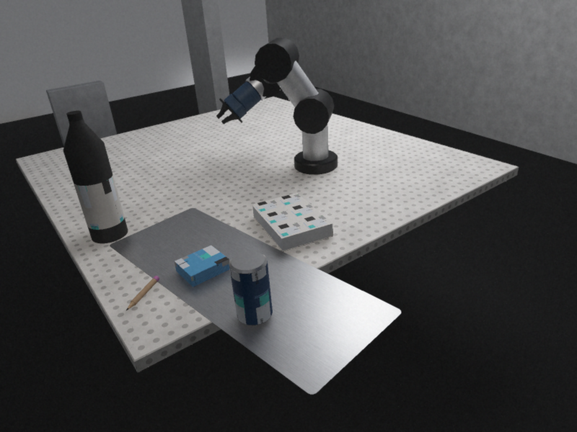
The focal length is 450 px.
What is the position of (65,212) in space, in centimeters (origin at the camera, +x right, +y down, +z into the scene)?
(-62.0, -0.9, 124.7)

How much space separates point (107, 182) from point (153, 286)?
28.5cm

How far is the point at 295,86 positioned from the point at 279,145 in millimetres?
362

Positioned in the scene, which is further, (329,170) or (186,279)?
(329,170)

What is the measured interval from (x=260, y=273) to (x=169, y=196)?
643 mm

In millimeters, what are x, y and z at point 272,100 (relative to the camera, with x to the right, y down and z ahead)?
(-76, -565, 2185)

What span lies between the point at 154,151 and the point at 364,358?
1049mm

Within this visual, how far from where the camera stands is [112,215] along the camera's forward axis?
1067 mm

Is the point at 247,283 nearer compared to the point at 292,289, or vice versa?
the point at 247,283

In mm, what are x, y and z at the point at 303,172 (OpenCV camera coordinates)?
(46, -134, 1378)

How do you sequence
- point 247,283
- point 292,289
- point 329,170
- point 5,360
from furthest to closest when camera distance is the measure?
point 5,360
point 329,170
point 292,289
point 247,283

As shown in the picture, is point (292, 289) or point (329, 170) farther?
point (329, 170)

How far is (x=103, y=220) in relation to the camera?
1059mm

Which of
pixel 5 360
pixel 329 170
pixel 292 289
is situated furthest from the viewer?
pixel 5 360

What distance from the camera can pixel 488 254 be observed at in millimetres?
2004

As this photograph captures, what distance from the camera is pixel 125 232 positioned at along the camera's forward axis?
3.661ft

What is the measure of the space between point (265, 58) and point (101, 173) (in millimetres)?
544

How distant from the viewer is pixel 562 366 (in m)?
1.439

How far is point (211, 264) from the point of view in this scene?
930mm

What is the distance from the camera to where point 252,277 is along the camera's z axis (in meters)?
0.746

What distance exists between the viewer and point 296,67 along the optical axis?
1273 mm

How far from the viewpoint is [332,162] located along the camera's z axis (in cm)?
136.9

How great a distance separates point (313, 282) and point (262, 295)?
0.158 metres
